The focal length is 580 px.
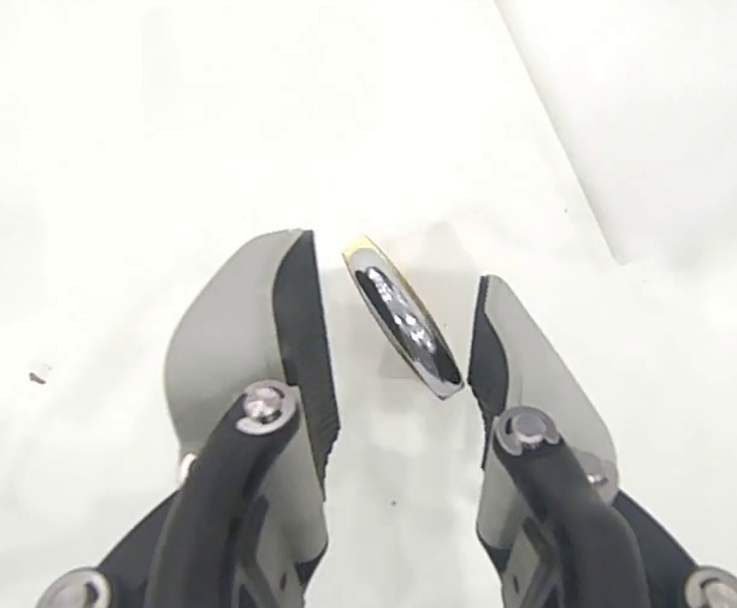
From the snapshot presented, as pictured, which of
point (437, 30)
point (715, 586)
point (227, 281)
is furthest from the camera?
point (437, 30)

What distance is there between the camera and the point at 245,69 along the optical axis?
0.17 metres

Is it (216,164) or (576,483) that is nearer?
(576,483)

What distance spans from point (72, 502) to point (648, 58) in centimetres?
22.1

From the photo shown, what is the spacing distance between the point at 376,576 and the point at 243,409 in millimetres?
120

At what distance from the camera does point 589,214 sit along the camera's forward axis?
0.17m

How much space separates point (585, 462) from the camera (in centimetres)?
8.2

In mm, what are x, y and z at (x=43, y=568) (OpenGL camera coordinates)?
(-100, -82, -182)

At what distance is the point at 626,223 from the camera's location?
0.17 metres

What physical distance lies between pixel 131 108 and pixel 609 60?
0.14m

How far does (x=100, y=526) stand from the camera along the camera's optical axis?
180 millimetres

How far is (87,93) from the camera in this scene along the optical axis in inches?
6.84

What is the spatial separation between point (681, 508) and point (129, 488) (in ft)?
0.56

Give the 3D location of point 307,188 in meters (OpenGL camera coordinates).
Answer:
(-0.018, 0.034, -0.173)

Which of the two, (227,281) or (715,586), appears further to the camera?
(227,281)

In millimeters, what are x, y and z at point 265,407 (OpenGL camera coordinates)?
(-14, -15, -83)

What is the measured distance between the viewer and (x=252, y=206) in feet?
0.57

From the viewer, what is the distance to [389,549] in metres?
0.18

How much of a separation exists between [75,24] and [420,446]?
0.16 meters

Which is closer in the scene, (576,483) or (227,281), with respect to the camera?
(576,483)

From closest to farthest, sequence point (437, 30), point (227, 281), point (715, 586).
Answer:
point (715, 586), point (227, 281), point (437, 30)

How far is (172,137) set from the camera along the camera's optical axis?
0.569 feet
